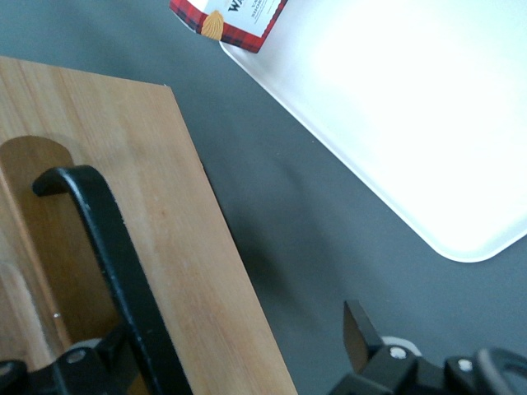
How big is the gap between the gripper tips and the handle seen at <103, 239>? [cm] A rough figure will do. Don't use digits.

Eight centimetres

